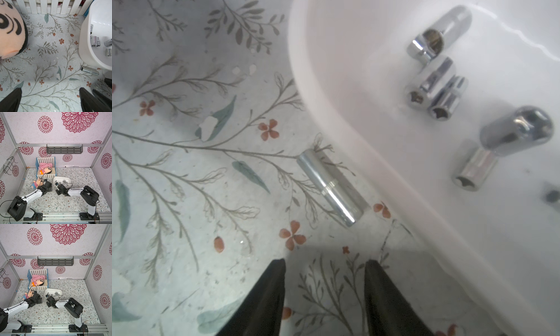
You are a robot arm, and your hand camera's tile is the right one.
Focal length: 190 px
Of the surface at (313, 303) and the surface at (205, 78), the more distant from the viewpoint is the surface at (205, 78).
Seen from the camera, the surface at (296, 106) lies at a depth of 12.7 cm.
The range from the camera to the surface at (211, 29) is 13.9 cm.
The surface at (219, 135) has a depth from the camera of 12.1 cm.
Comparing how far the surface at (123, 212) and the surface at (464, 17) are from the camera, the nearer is the surface at (123, 212).
